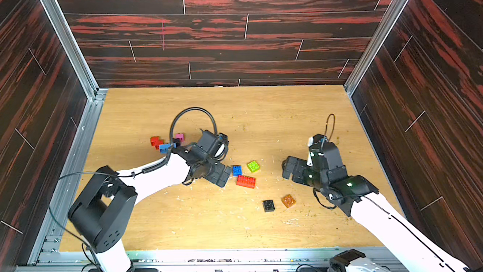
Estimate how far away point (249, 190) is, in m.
0.924
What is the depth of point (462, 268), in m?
0.417
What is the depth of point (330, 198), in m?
0.594
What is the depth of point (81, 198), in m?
0.487
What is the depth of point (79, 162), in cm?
102.5
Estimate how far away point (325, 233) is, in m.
0.842
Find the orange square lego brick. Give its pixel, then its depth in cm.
(287, 200), 89.0 cm
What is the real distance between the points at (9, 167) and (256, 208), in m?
0.753
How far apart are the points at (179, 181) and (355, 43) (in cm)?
90.3
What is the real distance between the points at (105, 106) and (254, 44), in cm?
68.8
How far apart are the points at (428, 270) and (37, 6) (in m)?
1.188
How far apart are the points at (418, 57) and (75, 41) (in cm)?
120.4
